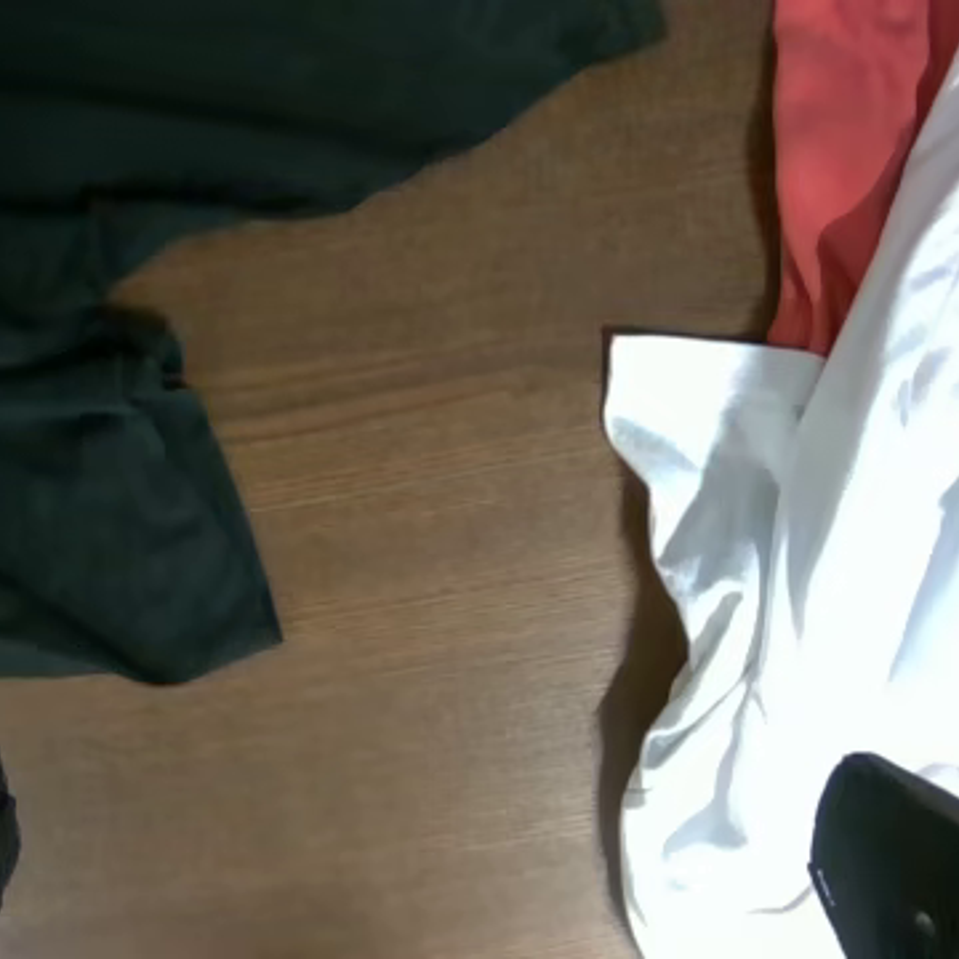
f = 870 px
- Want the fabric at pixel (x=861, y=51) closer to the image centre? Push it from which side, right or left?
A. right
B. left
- A.
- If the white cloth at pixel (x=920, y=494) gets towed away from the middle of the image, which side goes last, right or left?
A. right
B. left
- B.
